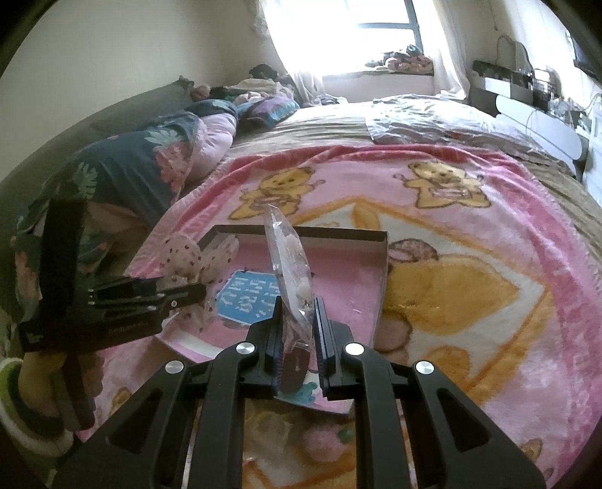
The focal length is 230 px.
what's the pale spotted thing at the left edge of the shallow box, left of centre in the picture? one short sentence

It's a pale polka-dot bow.

Depth-wise, the surface at column 320, row 89 or the blue label seen at column 245, row 303: which comes first? Answer in a sentence.

The blue label seen at column 245, row 303 is in front.

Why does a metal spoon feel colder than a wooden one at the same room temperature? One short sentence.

Metal conducts heat away from your hand faster than wood does.

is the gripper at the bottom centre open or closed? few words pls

Mostly closed, jaws nearly together

Depth estimate for the surface at column 369, row 210, please. Report lengths in centimetres. Tell me briefly.

Estimated at 39.0 centimeters.

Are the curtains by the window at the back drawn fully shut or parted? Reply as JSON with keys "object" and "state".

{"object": "curtains", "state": "parted"}

I'd like the distance from the camera to the bow seen at column 188, row 263. Report lengths in centimetres. Answer in a sentence.

It's 20.7 centimeters away.

